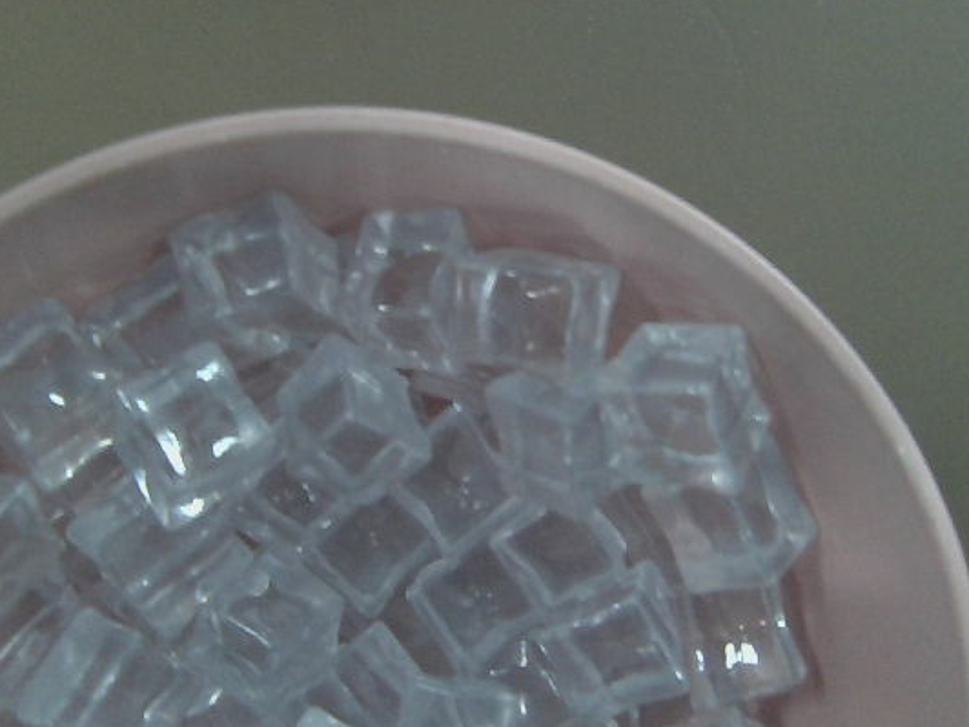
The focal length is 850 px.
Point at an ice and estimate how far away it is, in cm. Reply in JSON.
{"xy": [39, 385], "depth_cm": 14.7}
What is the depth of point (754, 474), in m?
0.15
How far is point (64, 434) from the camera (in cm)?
14.9
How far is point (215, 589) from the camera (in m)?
0.16
